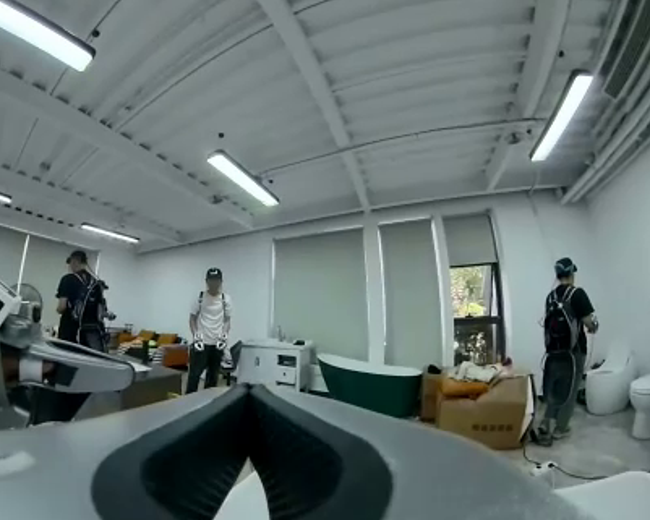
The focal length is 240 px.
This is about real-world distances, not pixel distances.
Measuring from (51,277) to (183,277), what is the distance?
285.0 centimetres

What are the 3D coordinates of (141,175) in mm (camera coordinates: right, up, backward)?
(-2152, 1088, -2354)

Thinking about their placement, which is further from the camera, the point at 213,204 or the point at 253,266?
the point at 253,266

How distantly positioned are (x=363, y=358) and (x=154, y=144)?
360.8 cm

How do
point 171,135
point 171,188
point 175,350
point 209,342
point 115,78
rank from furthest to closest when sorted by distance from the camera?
point 175,350
point 171,188
point 209,342
point 171,135
point 115,78

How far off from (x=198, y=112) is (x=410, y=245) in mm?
3008

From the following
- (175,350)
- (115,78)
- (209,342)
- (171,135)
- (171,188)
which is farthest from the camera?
(175,350)

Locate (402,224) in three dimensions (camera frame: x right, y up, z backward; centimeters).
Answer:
(110.9, 50.1, -358.5)

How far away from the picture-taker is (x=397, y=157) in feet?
8.76

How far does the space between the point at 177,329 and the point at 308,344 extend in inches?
107.69

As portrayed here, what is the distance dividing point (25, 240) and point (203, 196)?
3.98m

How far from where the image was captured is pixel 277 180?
9.613 ft

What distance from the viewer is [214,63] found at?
4.347 feet

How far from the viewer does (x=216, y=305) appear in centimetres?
236.1

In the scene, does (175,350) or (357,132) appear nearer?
(357,132)

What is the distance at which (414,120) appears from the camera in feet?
6.93

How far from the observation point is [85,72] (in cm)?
95.7

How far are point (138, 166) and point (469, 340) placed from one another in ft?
14.43

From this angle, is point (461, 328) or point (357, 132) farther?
point (461, 328)

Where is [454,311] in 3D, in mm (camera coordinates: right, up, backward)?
(1741, -656, -3243)

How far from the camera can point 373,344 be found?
326.7 cm

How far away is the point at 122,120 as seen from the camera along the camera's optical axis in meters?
1.50

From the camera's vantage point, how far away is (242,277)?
3.95 meters
